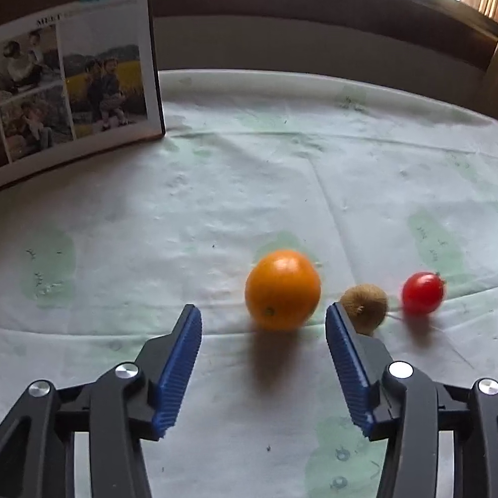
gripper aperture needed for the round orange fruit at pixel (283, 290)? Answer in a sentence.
Width-wise, the round orange fruit at pixel (283, 290) comes in at 35 mm.
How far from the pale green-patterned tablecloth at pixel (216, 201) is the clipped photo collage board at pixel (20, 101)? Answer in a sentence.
Measured point to point, the clipped photo collage board at pixel (20, 101) and the pale green-patterned tablecloth at pixel (216, 201) are 190 mm apart.
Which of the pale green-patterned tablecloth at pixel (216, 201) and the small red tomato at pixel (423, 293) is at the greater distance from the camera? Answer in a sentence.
Of the pale green-patterned tablecloth at pixel (216, 201) and the small red tomato at pixel (423, 293), the one farther from the camera is the pale green-patterned tablecloth.
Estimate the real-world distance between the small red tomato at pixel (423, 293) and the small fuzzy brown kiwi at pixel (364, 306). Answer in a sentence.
The estimated distance from the small fuzzy brown kiwi at pixel (364, 306) to the small red tomato at pixel (423, 293) is 42 mm.
